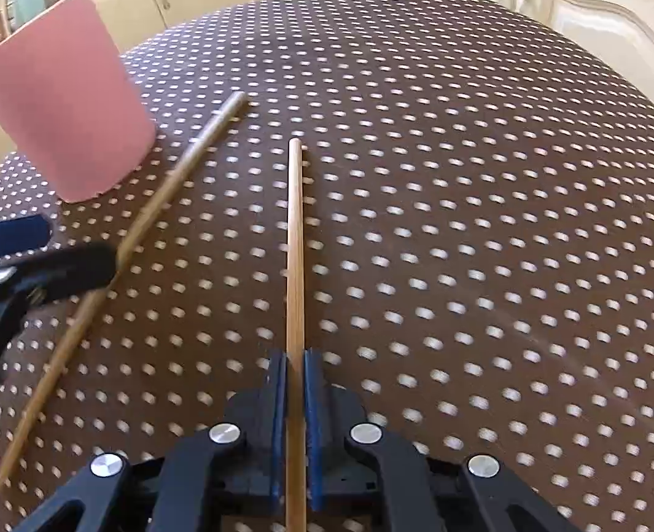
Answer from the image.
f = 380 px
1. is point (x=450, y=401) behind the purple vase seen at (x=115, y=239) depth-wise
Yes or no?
I can't tell, because I don't see any purple vase.
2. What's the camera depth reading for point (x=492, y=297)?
136 millimetres
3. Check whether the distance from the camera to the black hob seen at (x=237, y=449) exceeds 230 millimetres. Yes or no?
This photo doesn't show any black hob.
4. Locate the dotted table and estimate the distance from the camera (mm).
(x=508, y=194), 159 millimetres
